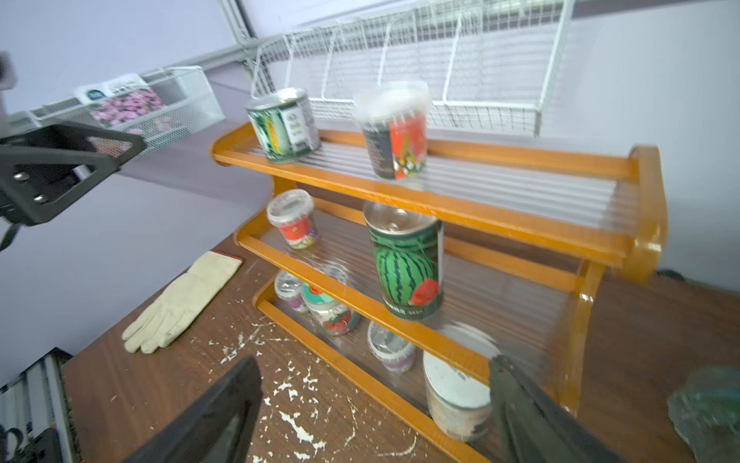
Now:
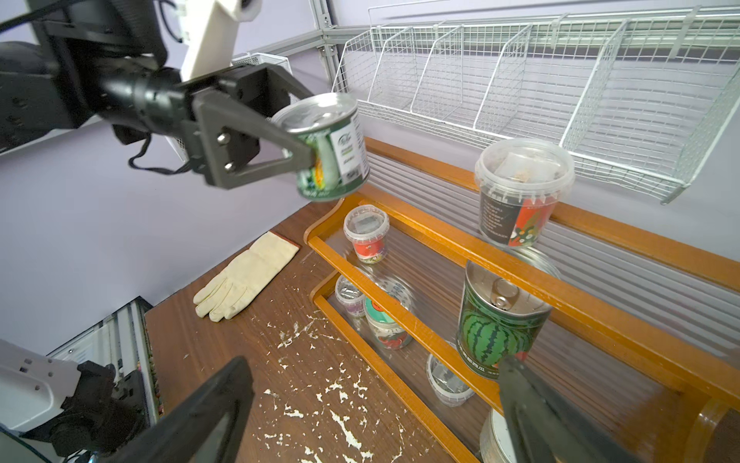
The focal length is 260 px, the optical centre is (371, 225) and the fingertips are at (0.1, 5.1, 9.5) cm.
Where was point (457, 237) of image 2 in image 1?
[354, 183]
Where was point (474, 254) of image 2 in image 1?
[365, 191]
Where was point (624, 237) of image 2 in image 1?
[495, 154]
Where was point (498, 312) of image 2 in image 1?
[389, 236]
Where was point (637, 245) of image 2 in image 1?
[506, 157]
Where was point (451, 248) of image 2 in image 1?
[347, 192]
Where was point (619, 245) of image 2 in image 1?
[488, 161]
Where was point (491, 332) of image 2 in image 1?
[393, 262]
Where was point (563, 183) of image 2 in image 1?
[419, 102]
